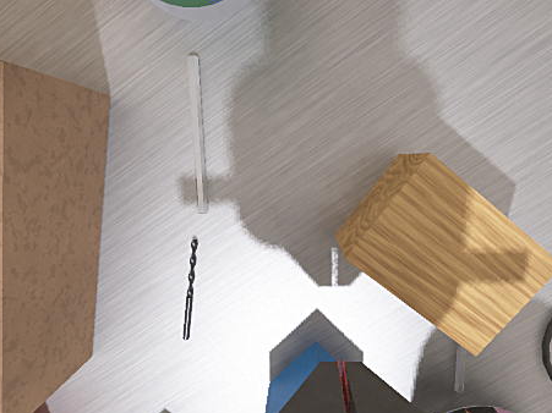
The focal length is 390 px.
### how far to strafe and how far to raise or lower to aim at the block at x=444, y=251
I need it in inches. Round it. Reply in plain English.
1 inch right and 2 inches up in the gripper's own frame.

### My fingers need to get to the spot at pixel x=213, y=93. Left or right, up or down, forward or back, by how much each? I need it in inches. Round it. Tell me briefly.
2 inches left, 4 inches up and 2 inches forward.

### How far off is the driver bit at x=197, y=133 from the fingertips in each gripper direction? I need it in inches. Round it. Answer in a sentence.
Move the gripper 2 inches left, 3 inches up and 1 inch forward.

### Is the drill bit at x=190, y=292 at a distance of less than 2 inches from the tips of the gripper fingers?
No

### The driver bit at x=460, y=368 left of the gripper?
No

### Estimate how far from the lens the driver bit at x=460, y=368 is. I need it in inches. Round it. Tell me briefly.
Approximately 7 inches.

